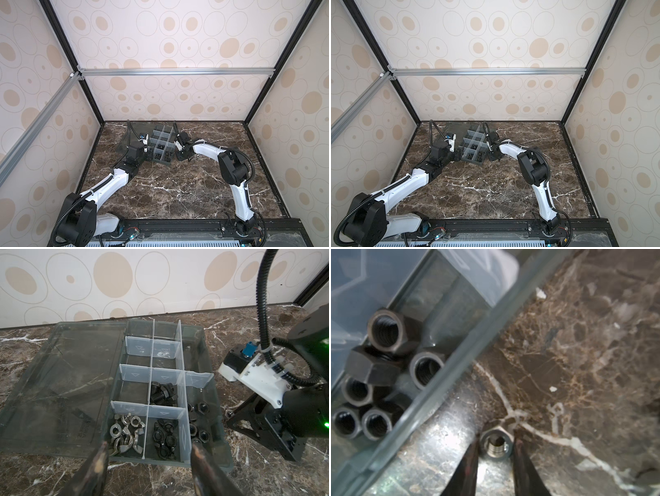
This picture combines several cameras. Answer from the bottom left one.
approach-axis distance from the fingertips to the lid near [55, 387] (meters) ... 0.188
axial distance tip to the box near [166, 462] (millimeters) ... 56
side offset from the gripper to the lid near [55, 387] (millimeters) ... left by 200
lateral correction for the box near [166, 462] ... right
